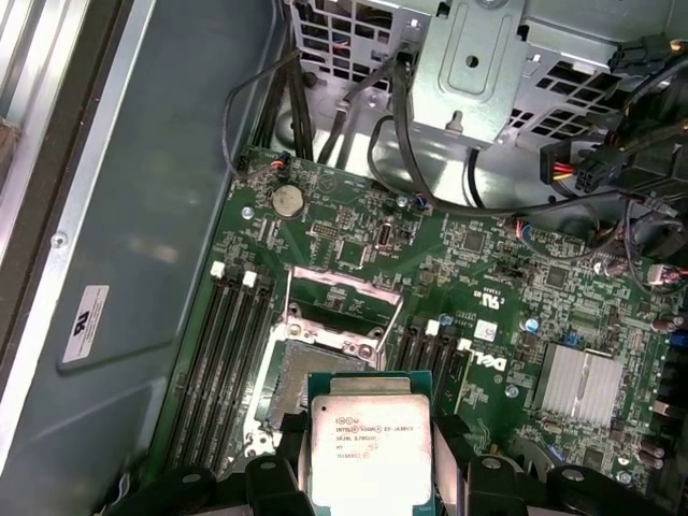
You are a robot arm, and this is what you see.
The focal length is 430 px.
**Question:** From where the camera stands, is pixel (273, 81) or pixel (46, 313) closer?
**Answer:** pixel (46, 313)

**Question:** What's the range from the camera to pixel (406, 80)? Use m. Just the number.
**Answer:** 0.210

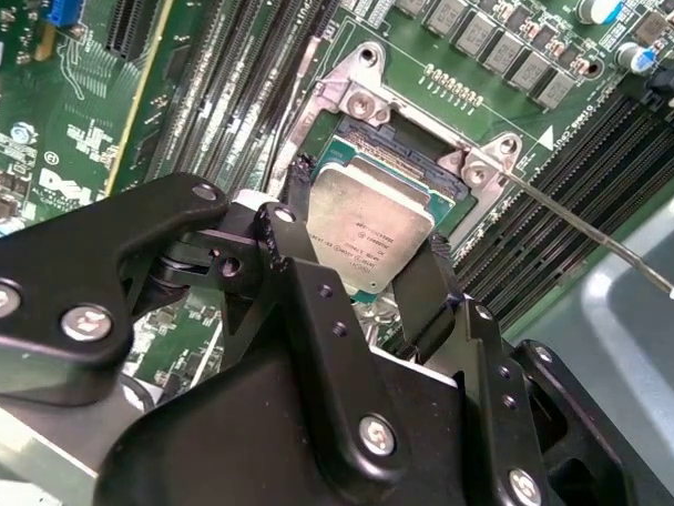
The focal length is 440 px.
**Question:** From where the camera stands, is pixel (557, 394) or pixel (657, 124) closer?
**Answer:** pixel (557, 394)

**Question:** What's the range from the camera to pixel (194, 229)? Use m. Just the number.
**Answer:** 0.097

